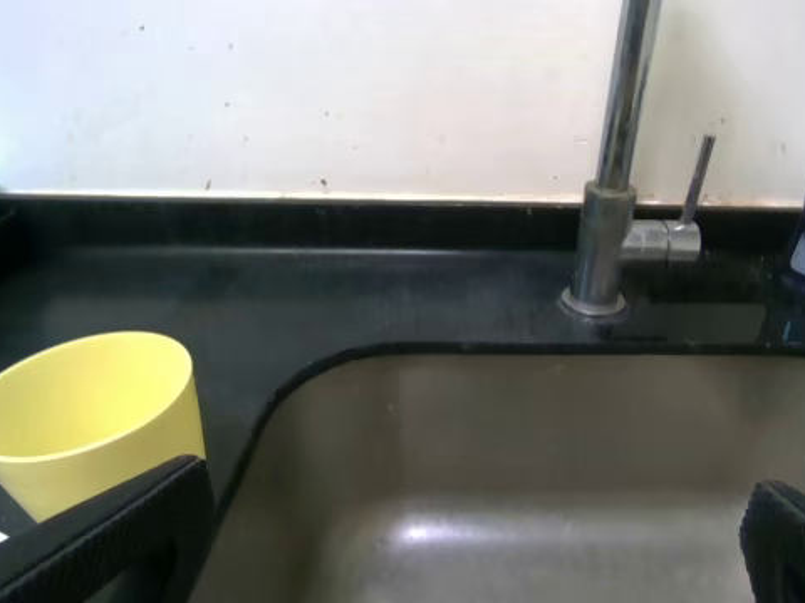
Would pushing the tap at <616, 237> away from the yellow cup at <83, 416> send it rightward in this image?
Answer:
yes
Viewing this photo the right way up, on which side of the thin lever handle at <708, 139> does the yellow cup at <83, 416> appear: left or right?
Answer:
left
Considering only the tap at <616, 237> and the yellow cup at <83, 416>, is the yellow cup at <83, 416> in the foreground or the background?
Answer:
the foreground
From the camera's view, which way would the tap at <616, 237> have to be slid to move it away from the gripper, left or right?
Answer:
right
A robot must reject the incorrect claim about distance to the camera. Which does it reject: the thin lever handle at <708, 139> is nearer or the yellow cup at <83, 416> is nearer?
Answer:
the thin lever handle is nearer
